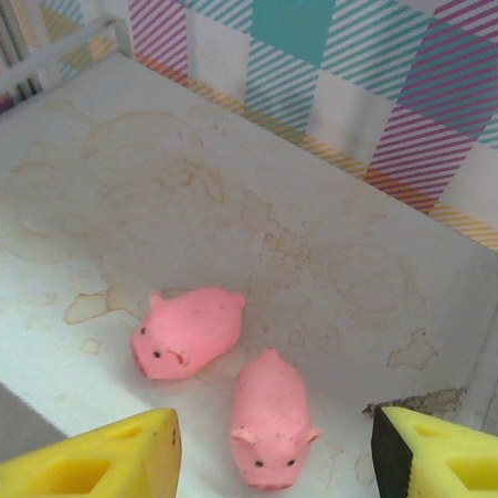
Prompt: what length is the pink pig at [273, 433]
A: 23.3 cm
B: 7.8 cm
C: 13.5 cm
D: 4.5 cm
Response: D

Prompt: How broad is the pink pig at [273, 433]?
A: 1.6 cm
B: 2.9 cm
Response: B

